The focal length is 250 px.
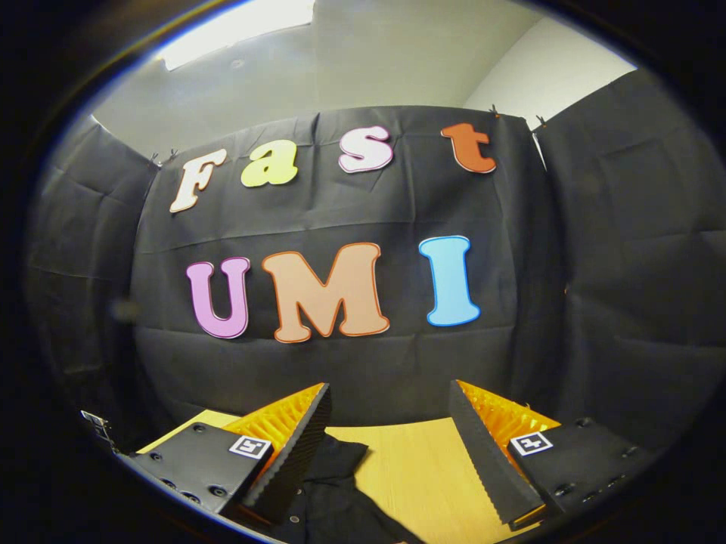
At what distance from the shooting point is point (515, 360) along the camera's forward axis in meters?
0.666

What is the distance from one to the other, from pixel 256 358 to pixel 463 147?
105.5cm

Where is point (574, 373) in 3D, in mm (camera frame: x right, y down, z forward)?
(788, 410, 603)

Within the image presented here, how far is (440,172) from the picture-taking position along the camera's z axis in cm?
72.3

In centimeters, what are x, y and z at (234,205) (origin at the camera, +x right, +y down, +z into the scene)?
(-44.3, -27.0, 75.5)

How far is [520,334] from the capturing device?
2.208 feet

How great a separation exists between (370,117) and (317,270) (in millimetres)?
693

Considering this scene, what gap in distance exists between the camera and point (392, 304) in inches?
26.72

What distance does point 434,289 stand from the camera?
2.236 feet

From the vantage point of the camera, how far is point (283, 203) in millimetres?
746

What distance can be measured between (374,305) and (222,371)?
56.5 cm

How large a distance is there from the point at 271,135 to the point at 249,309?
752 millimetres

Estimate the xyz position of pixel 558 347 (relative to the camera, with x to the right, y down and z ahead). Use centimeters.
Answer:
(72.1, 30.1, 67.3)

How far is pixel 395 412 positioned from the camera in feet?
2.105

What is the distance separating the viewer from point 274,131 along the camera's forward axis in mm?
812

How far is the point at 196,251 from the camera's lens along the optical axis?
738mm

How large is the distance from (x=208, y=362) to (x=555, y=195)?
1478 millimetres

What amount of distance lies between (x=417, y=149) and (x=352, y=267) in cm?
50.6
